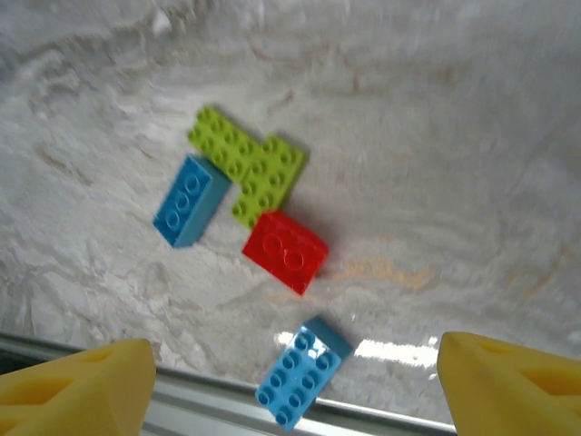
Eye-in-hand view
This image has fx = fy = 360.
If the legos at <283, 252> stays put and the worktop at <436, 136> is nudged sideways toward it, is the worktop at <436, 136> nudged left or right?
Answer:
left
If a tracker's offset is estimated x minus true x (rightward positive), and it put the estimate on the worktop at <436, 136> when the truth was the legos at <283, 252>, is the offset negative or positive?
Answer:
positive
